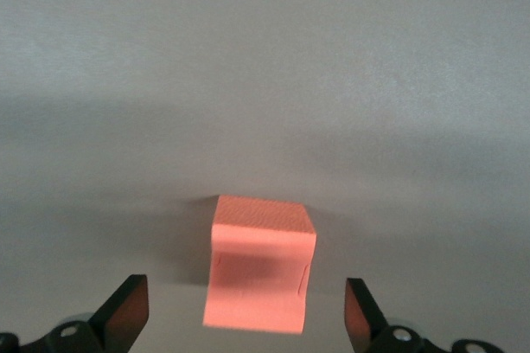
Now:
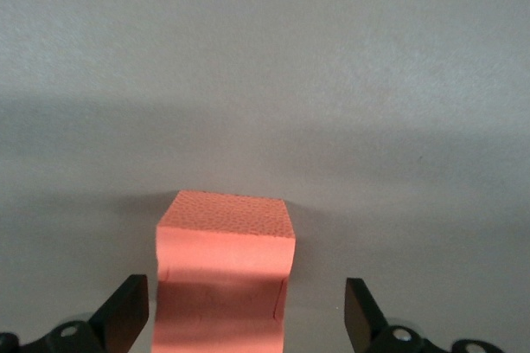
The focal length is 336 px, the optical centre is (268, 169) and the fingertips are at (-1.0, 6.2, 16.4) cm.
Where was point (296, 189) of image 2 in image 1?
[312, 193]
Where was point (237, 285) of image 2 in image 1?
[270, 270]
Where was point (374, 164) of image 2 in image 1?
[379, 167]
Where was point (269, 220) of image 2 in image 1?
[294, 220]
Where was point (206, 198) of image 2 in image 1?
[241, 202]
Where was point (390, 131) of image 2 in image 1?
[393, 134]
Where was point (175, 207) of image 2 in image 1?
[220, 209]
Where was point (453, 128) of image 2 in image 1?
[451, 129]
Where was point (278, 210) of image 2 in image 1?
[300, 212]
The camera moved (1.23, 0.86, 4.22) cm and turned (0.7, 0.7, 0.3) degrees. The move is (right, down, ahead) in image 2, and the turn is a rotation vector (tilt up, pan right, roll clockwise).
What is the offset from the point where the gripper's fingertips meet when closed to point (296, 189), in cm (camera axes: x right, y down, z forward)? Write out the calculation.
Same point in image 1: (312, 193)
Lens distortion: small
Without the rotation = (312, 193) rotated by (-0.7, -0.7, -0.3) degrees = (308, 197)
Parallax in x = 308 − 296 = 12 px
Pixels from centre = 308 − 268 = 40 px
Depth = (focal length × move right − pixels from centre × move ahead) / parallax = (336 × 1.23 − 40 × 4.22) / 12 = (413.28 − 168.8) / 12 = 244.48 / 12 = 20.4 cm
Right of the camera = (x − centre x) × depth / focal length = (296 − 268) × 20.4 / 336 = 1.7 cm
Down from the camera = (y − centre y) × depth / focal length = (189 − 169) × 20.4 / 336 = 1.2 cm
Offset = (right, down, depth) − fingertips = (1.7, 1.2, 20.4) − (-1.0, 6.2, 16.4) = (2.7, -5.0, 4.0) cm
If I closed now, would that point be between the fingertips? no
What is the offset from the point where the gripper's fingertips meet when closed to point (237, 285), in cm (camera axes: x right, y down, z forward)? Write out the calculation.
Same point in image 1: (270, 270)
Lens distortion: small
Without the rotation = (270, 270) rotated by (-0.7, -0.7, -0.3) degrees = (266, 274)
Parallax in x = 266 − 237 = 29 px
Pixels from centre = 266 − 268 = -2 px
Depth = (focal length × move right − pixels from centre × move ahead) / parallax = (336 × 1.23 − (-2) × 4.22) / 29 = (413.28 − (-8.44)) / 29 = 421.72 / 29 = 14.5 cm
Right of the camera = (x − centre x) × depth / focal length = (237 − 268) × 14.5 / 336 = -1.3 cm
Down from the camera = (y − centre y) × depth / focal length = (285 − 169) × 14.5 / 336 = 5.0 cm
Offset = (right, down, depth) − fingertips = (-1.3, 5.0, 14.5) − (-1.0, 6.2, 16.4) = (-0.3, -1.2, -1.9) cm
If I closed now, would that point be between the fingertips? maybe
